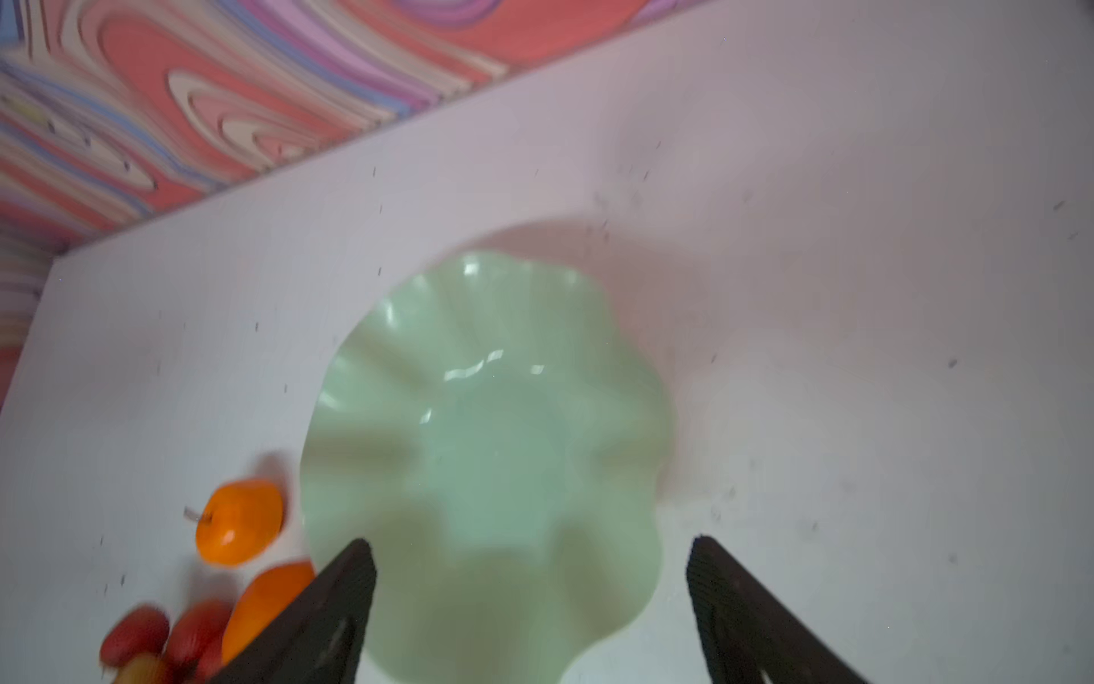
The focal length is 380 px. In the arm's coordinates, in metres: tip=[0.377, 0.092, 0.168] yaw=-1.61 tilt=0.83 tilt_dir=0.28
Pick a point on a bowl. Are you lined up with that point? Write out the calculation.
Bowl: at (488, 447)
Where the gripper would land if it went straight down: (598, 509)
Offset right in the picture ≈ -0.079 m
Offset up in the picture ≈ 0.035 m
Picture right, in the arm's axes = (cos(yaw), sin(yaw)) = (cos(-1.61), sin(-1.61)) = (-0.039, -0.999)
Picture up, in the arm's axes = (-sin(yaw), cos(yaw)) = (0.999, -0.039)
Move = offset right × picture right + offset up × picture up = -0.079 × (-0.039, -0.999) + 0.035 × (0.999, -0.039) = (0.038, 0.078) m
Goal = tip + move = (0.377, 0.092) + (0.038, 0.078) = (0.415, 0.170) m
Length of the move = √(0.038² + 0.078²) = 0.087 m
Lined up (within 0.02 m)? 0.087 ≥ 0.02, so no
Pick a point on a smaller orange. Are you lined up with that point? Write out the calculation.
Smaller orange: at (278, 585)
Where the gripper would land if it went straight down: (598, 509)
Offset right in the picture ≈ -0.193 m
Offset up in the picture ≈ -0.043 m
Picture right, in the arm's axes = (cos(yaw), sin(yaw)) = (cos(-1.61), sin(-1.61)) = (-0.039, -0.999)
Picture up, in the arm's axes = (-sin(yaw), cos(yaw)) = (0.999, -0.039)
Move = offset right × picture right + offset up × picture up = -0.193 × (-0.039, -0.999) + (-0.043) × (0.999, -0.039) = (-0.035, 0.194) m
Goal = tip + move = (0.377, 0.092) + (-0.035, 0.194) = (0.342, 0.286) m
Length of the move = √((-0.035)² + 0.194²) = 0.197 m
Lined up (within 0.02 m)? 0.197 ≥ 0.02, so no
